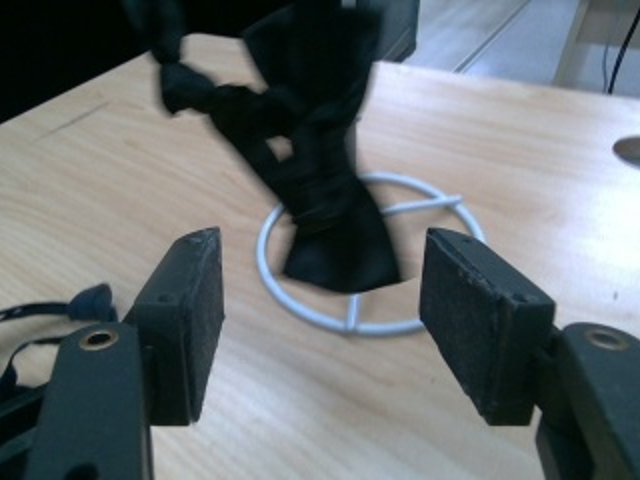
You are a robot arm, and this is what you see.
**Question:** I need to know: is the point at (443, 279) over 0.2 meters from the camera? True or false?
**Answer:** False

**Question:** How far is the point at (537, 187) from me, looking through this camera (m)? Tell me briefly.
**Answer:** Looking through the camera, the point at (537, 187) is about 0.306 meters away.

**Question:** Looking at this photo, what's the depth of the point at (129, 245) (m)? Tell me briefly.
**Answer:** From where the picture was taken, the point at (129, 245) is about 0.284 meters away.

